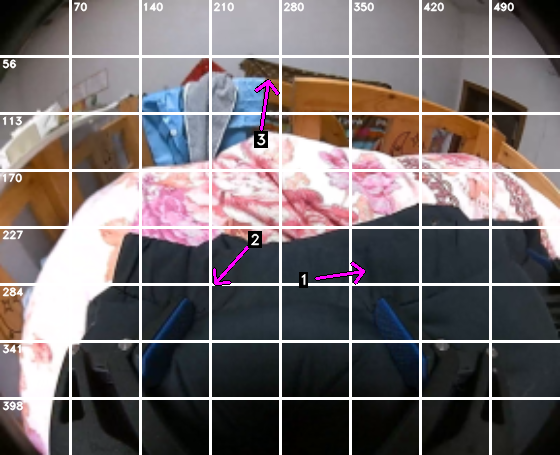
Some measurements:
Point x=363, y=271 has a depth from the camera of 13 centimeters.
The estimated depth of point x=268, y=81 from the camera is 53 centimeters.
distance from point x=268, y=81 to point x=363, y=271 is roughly 64 centimeters
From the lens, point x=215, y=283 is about 12 centimeters away.
